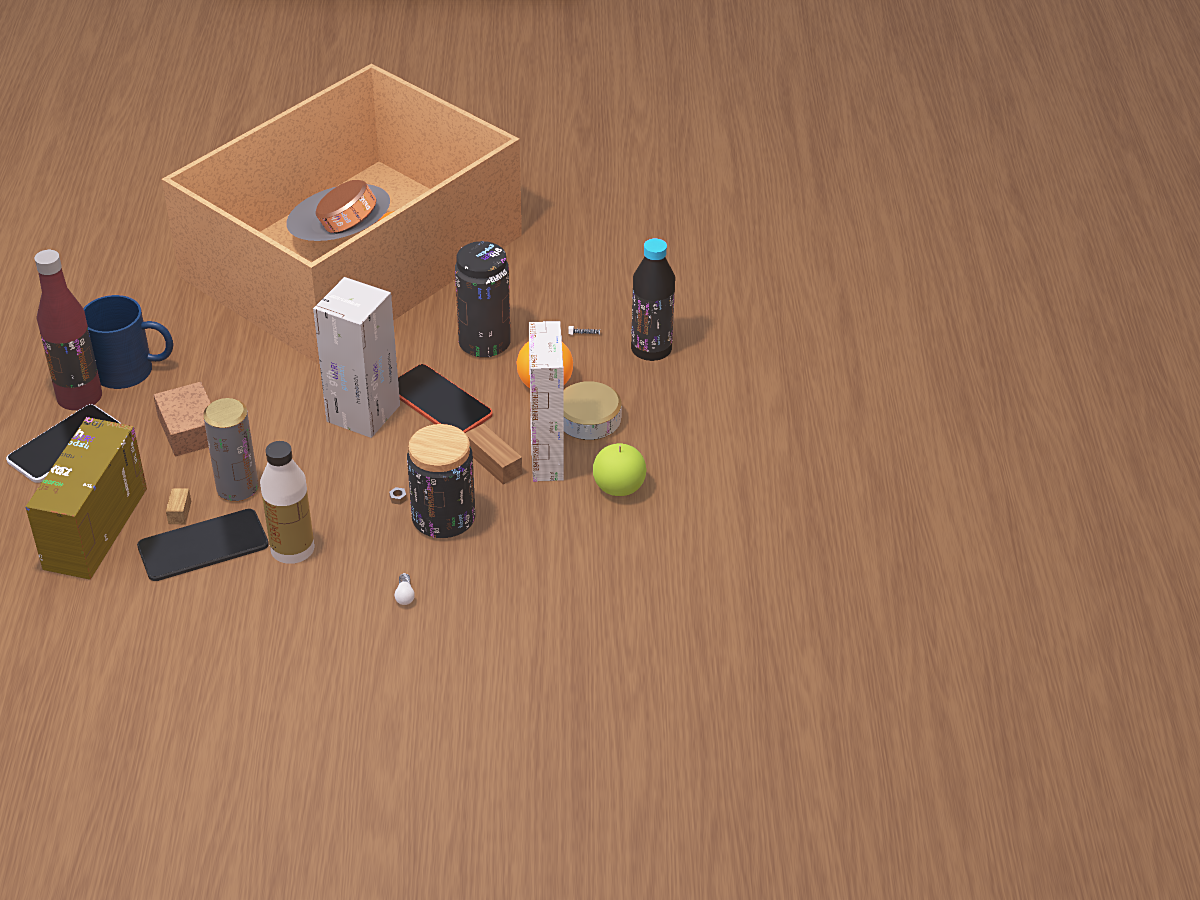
depth order the box @ (183, 417) vs the surface at (380, 87) - farther: the surface at (380, 87)
depth order the surface at (494, 343) vs the surface at (1047, 680) - farther: the surface at (494, 343)
distance from camera to the can @ (231, 449): 2.31 m
the block @ (494, 454) distance from viewpoint: 2.40 m
the surface at (313, 366) z-depth: 2.57 m
est. distance the block @ (494, 454) to the box @ (183, 417): 0.41 m
the surface at (185, 387) depth: 2.48 m
